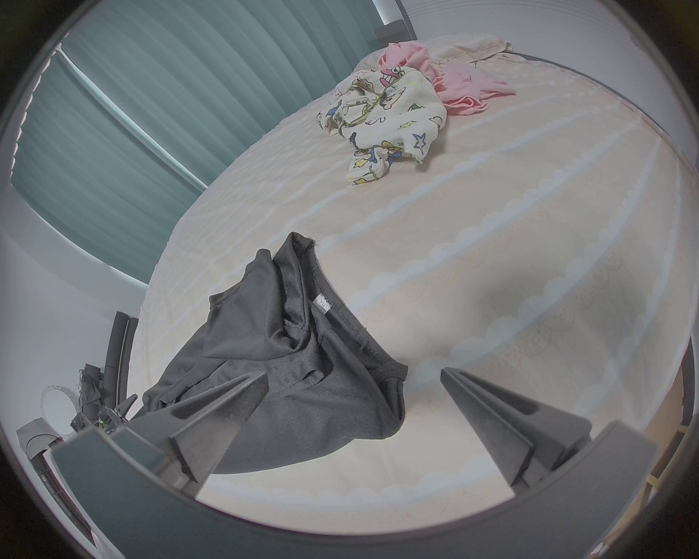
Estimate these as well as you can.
From the lens, point (276, 277) is about nineteen centimetres away.
From the lens, point (299, 320) is about sixteen centimetres away.
From the lens, point (189, 210) is about ninety-five centimetres away.
From the lens, point (446, 352) is about twelve centimetres away.
From the lens, point (357, 288) is about seventeen centimetres away.
From the lens, point (243, 203) is about forty-one centimetres away.
The distance from the camera to point (502, 367) is nine centimetres.
